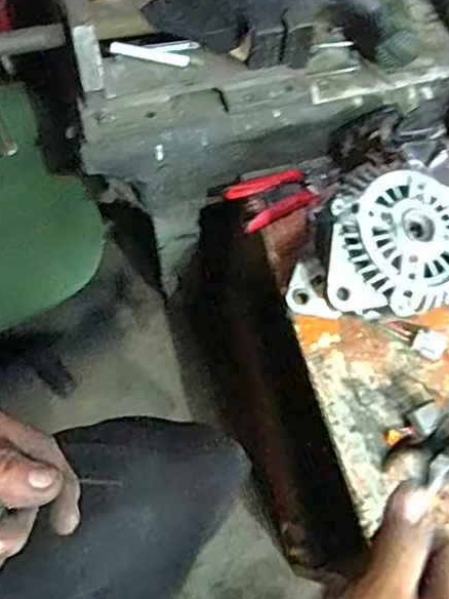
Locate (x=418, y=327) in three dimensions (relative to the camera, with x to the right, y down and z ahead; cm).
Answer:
(19.7, 2.0, 64.5)

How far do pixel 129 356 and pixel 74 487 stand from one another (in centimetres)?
80.4

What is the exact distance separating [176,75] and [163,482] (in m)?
0.39

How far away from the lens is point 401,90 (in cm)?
67.4

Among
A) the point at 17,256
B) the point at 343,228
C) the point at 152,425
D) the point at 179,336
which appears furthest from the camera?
the point at 179,336

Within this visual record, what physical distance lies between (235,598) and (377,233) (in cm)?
72.0

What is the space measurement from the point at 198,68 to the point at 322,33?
175 millimetres

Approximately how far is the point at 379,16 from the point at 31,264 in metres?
0.56

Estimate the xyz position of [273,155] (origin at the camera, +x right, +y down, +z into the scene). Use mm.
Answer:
(59, -177, 707)

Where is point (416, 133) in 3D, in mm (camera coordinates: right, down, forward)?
(204, -178, 621)

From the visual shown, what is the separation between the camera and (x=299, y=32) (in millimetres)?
581

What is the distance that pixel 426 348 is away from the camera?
2.107 feet

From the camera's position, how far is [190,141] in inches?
25.17

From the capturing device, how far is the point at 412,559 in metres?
0.34

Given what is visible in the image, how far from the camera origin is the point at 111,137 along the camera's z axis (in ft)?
2.02

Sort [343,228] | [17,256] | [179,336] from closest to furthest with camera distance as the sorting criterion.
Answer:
[343,228], [17,256], [179,336]

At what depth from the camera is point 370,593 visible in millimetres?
332

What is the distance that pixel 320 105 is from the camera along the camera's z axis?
2.177 feet

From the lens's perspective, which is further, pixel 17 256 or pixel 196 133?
pixel 17 256

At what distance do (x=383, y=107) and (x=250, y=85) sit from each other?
0.533 feet

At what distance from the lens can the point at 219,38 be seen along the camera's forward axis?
23.95 inches
